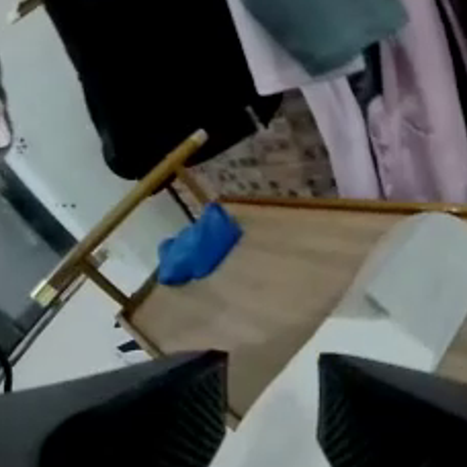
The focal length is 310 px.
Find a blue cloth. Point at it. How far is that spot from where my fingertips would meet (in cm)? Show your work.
Where the fingertips would meet: at (250, 349), depth ~ 10.7 cm
Blue cloth: at (191, 255), depth ~ 45.1 cm
Forward = object depth - fingertip depth = 45.1 - 10.7 = 34.4 cm
Right of the fingertips ~ -11.0 cm
Down from the fingertips ~ 2.3 cm
Distance = sqrt(forward**2 + right**2 + down**2) = sqrt(34.4**2 + (-11.0)**2 + 2.3**2) = 36.2 cm
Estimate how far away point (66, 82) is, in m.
1.389
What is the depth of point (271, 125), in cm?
105.5
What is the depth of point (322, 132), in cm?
51.6
